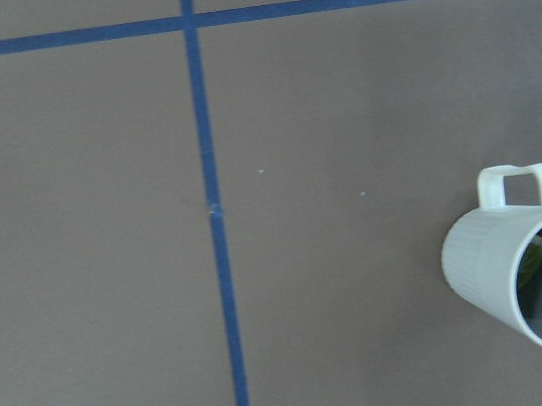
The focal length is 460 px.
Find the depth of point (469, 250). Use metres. 0.313 m.
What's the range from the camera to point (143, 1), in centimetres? 33.1 cm.
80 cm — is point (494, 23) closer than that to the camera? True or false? True.
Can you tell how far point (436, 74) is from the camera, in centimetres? 34.7 cm.
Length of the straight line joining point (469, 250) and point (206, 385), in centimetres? 21.2 cm.
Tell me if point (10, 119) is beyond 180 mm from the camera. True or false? True.
